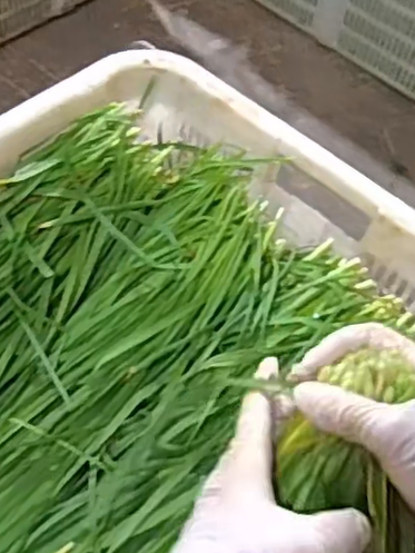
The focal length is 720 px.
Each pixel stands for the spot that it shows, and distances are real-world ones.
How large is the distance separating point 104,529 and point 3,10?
3.038ft

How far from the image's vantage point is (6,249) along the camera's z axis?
0.623 meters

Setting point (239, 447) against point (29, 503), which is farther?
point (29, 503)

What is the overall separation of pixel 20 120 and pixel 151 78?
0.477 ft

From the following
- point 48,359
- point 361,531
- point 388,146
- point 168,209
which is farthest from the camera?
point 388,146

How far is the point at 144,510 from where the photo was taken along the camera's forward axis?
21.37 inches

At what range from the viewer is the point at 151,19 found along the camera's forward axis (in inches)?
53.21

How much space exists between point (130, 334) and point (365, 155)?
68.2 centimetres

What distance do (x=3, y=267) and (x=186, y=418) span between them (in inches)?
8.01

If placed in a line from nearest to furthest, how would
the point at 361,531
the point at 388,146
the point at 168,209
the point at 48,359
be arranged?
the point at 361,531 → the point at 48,359 → the point at 168,209 → the point at 388,146

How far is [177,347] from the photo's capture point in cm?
60.7

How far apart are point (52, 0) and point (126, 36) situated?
155 mm

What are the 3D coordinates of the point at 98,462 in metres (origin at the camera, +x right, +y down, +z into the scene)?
(-0.084, 0.140, 0.566)

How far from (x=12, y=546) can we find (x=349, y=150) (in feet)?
2.686

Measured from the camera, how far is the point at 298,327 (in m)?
0.588

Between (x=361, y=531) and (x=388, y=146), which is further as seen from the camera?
(x=388, y=146)

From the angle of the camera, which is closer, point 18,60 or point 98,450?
point 98,450

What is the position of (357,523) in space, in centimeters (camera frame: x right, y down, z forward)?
(6.6, 11.0, 35.5)

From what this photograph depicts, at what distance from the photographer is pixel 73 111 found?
2.166ft

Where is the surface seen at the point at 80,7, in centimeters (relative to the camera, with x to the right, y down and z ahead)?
(-24.1, -51.4, 132.1)

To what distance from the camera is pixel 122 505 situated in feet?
1.794

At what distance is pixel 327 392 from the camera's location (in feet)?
1.249

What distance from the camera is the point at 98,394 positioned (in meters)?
0.587
